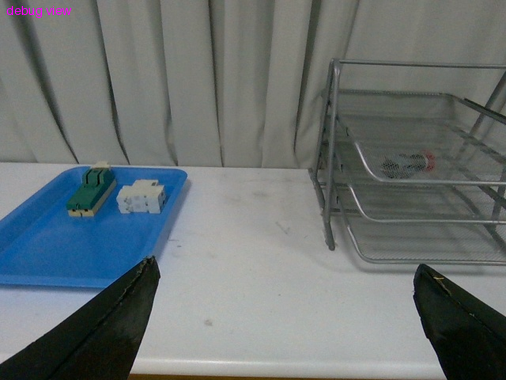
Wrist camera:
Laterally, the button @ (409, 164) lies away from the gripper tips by 8 in to the right.
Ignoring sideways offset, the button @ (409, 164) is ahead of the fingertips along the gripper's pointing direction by 12 in.
